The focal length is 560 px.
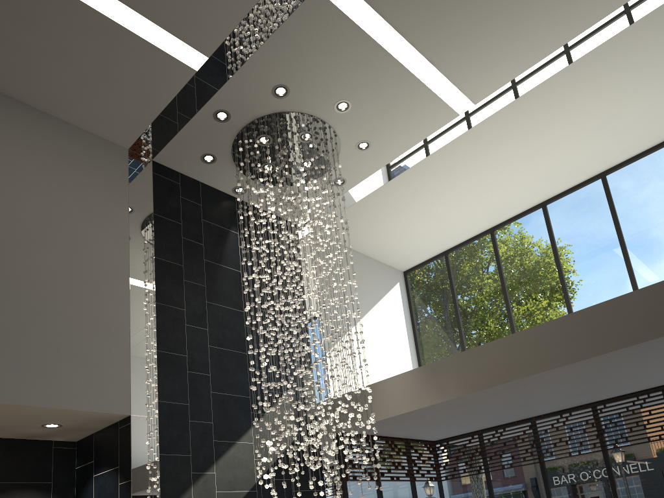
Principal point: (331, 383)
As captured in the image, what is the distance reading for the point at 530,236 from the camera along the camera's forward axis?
8506mm

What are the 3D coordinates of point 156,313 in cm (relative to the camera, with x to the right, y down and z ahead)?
(-191, -76, 607)

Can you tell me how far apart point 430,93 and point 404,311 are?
4149 millimetres

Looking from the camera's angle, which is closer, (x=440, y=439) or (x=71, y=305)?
(x=71, y=305)

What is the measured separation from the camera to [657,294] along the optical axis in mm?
5048

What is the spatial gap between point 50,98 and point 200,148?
158cm

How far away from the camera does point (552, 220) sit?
8294 mm

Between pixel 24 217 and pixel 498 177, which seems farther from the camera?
pixel 498 177

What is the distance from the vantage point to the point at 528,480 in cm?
805

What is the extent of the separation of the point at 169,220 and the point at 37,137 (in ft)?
4.98

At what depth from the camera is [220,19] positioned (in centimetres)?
499

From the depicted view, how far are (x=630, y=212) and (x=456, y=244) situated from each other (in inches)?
105

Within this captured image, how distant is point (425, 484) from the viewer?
8815mm

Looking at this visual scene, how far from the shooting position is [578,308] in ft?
25.8

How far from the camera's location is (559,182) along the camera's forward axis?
26.2 feet

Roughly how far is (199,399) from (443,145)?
14.1ft

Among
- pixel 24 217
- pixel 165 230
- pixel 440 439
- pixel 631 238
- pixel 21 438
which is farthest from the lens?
pixel 440 439

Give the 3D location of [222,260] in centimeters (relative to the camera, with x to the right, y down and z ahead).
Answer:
(-137, -153, 699)

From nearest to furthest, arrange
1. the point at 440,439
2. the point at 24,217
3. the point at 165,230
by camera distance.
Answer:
the point at 24,217, the point at 165,230, the point at 440,439

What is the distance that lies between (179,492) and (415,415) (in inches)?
119

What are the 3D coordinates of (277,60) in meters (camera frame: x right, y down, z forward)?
(-0.54, -3.16, 5.47)

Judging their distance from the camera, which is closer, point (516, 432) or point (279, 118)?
point (279, 118)

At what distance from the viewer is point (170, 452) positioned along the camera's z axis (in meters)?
5.73
